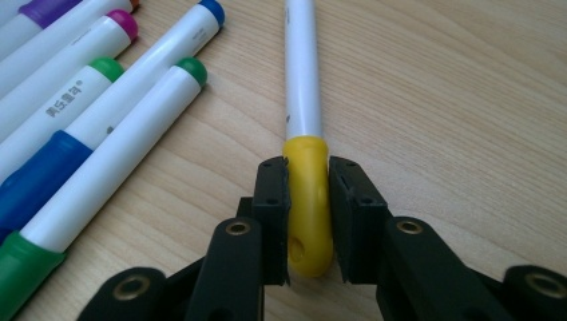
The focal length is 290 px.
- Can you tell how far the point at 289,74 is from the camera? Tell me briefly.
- Roughly 11.5 centimeters from the viewpoint.
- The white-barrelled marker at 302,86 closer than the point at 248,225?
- No
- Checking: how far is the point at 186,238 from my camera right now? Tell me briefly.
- Roughly 10.8 centimeters.
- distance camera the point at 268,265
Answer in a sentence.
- The camera is 7.3 centimeters from the point at 268,265.
